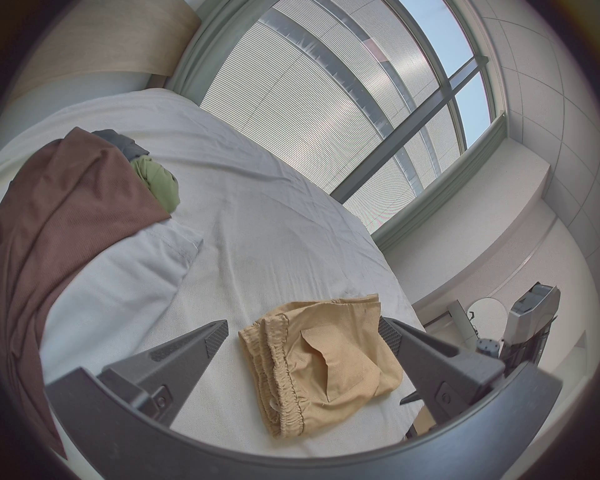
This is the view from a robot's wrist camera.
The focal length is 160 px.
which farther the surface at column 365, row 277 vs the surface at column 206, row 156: the surface at column 365, row 277
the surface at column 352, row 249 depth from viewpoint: 78cm
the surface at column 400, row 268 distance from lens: 181cm
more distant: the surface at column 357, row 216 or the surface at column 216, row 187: the surface at column 357, row 216
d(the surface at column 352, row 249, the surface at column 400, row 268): 148cm
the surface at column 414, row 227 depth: 176cm
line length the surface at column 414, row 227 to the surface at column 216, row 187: 215cm
